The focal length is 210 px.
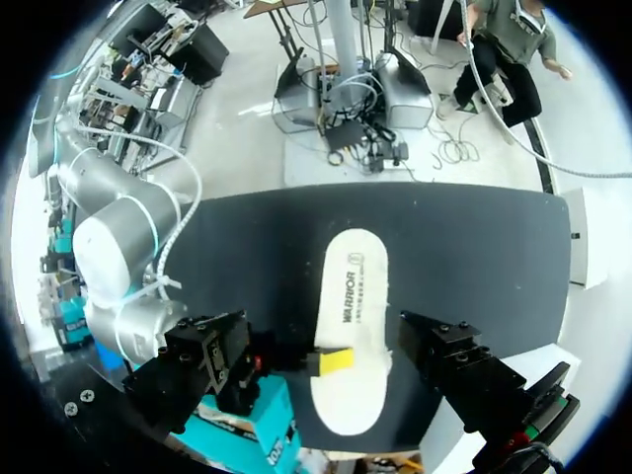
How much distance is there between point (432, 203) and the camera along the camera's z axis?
33.1 cm

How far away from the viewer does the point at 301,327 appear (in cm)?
37.4

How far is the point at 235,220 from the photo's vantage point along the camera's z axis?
40.4cm

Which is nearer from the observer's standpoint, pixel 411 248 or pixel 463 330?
pixel 463 330

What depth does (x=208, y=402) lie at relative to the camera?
0.848ft

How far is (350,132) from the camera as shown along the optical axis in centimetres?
97.7

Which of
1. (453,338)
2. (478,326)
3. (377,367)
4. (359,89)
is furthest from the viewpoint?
(359,89)

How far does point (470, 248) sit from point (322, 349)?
0.316m

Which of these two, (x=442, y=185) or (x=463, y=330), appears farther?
(x=442, y=185)

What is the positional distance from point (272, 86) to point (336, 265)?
62.36 inches

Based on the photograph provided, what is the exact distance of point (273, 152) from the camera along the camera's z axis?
116.6 cm

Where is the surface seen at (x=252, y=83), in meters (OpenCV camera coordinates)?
(-0.551, -1.262, 1.229)

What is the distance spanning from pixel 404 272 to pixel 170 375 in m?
0.353

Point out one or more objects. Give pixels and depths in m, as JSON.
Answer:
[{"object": "insole", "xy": [354, 296], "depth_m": 0.201}]

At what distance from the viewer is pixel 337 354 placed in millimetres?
181

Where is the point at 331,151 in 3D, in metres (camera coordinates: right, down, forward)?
(0.049, -0.476, 1.018)

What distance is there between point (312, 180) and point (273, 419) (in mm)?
1011

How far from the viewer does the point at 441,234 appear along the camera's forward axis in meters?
0.327
